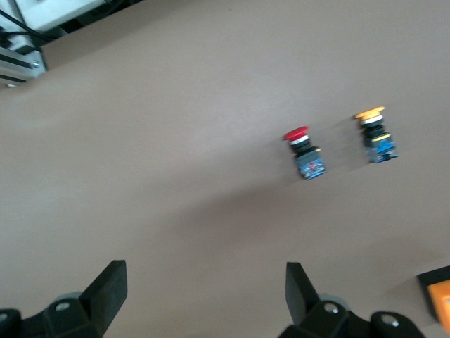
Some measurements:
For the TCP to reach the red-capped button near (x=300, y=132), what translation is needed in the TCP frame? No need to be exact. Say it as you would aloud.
Right twelve centimetres / up nine centimetres / forward twenty-five centimetres

